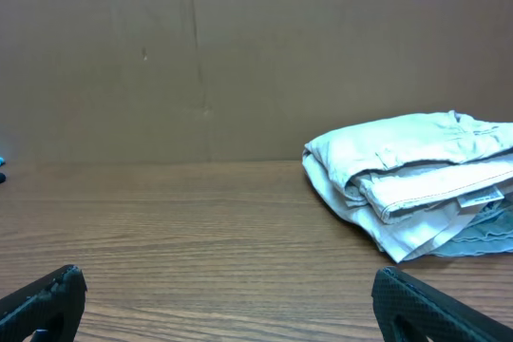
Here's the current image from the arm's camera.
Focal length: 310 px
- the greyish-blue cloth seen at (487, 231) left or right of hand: right
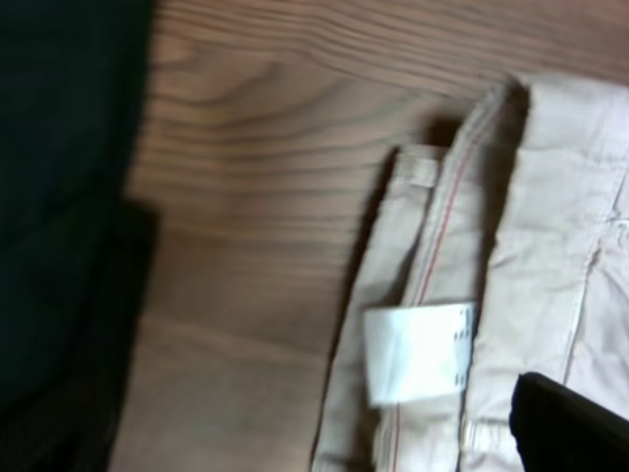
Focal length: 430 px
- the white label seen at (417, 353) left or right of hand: right
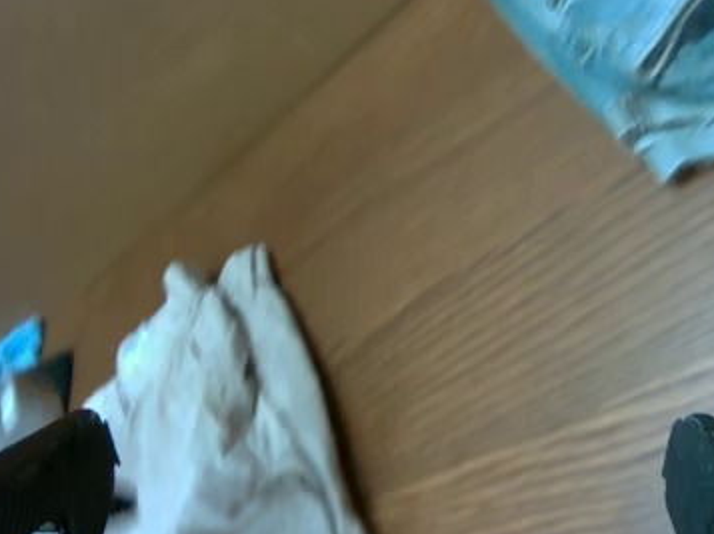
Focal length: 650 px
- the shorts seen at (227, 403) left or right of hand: left
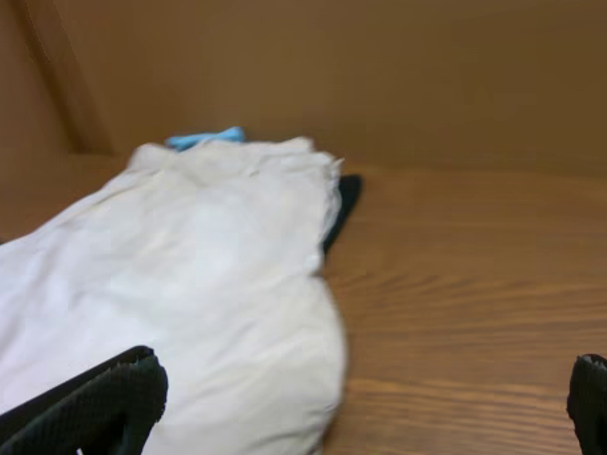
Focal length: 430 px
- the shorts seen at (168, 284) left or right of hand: left
